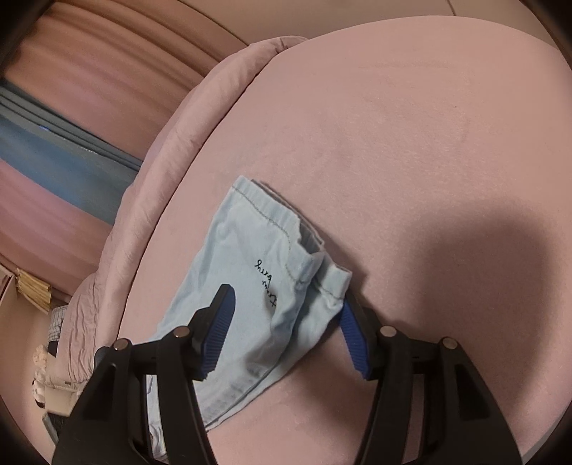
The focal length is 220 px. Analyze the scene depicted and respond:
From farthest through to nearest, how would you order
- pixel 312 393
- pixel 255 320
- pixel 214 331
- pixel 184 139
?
pixel 184 139, pixel 255 320, pixel 312 393, pixel 214 331

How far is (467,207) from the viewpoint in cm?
8.8

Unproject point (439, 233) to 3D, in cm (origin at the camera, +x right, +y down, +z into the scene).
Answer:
(8.2, 0.0, 9.7)

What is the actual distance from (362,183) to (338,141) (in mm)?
55

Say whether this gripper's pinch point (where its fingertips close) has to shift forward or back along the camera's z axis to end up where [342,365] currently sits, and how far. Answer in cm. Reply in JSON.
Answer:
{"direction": "back", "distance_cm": 2.4}

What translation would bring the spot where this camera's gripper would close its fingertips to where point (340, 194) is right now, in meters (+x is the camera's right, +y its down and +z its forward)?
(0.037, -0.064, 0.025)

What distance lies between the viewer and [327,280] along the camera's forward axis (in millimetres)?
113

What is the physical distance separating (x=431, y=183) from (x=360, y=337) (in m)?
0.10

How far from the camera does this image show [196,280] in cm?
22.2

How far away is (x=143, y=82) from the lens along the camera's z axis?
74.2 cm

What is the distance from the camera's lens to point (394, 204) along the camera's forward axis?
0.12 meters

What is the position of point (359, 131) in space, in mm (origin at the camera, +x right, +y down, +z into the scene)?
(60, -83, 161)

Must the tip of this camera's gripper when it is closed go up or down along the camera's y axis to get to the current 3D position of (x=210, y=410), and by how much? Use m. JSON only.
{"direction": "down", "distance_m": 0.137}

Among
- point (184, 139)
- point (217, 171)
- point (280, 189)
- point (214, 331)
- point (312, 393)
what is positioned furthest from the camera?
point (184, 139)

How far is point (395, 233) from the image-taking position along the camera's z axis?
4.52 inches

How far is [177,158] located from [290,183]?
0.39m

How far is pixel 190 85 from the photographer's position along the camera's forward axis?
87.9cm

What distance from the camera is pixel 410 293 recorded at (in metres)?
0.10

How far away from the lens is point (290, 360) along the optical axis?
0.398 feet

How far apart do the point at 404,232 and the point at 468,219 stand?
4.0 centimetres

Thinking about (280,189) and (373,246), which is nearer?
(373,246)

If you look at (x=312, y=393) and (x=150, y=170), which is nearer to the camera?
(x=312, y=393)

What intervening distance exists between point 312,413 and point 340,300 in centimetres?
7.8

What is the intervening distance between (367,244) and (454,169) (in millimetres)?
72

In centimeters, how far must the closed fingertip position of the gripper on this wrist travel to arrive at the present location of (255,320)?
4.3

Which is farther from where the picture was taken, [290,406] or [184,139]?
[184,139]

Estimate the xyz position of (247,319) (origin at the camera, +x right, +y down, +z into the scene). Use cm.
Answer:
(-3.0, 6.6, 15.6)
